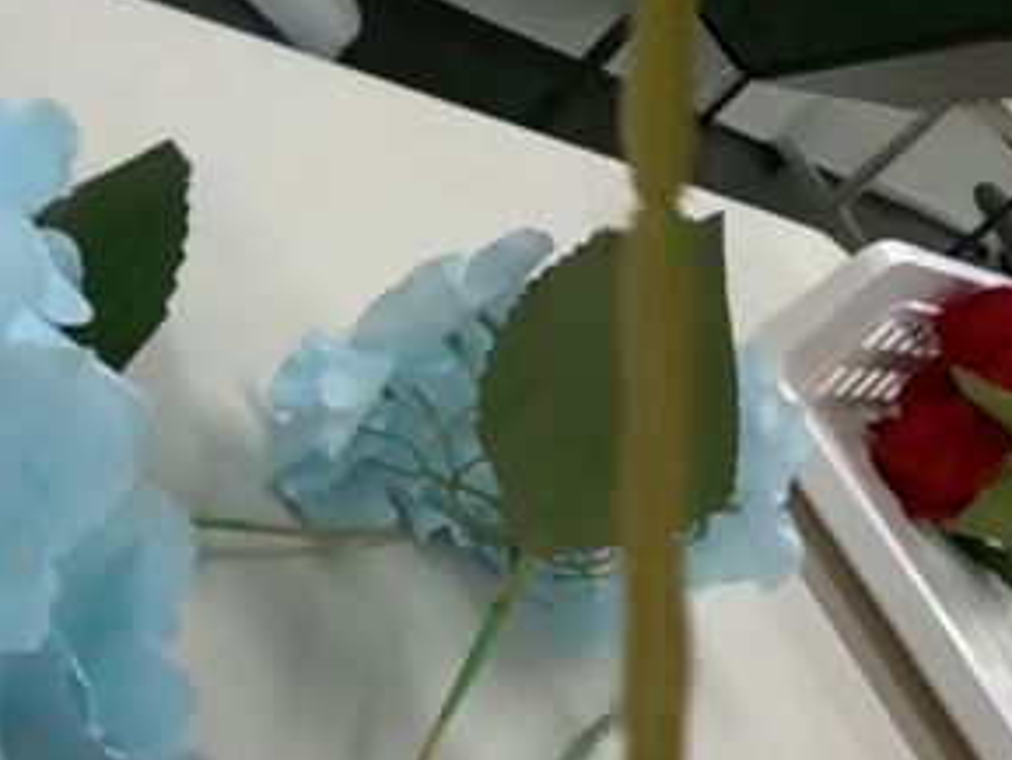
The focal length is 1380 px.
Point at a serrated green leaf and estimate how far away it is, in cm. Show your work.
Position in the image: (127, 232)
Opposite edges: (106, 172), (157, 328)
Size in the image = sqrt((157 - 106)**2 + (328 - 172)**2) = 164 px
Actual size ~ 3.9 cm
Depth = focal length * actual size / size in the image = 1380 * 3.9 / 164 = 32.8 cm
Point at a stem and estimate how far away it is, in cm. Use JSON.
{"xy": [513, 583], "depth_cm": 40.0}
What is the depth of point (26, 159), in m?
0.30
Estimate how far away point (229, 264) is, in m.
0.47
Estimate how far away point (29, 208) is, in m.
0.29
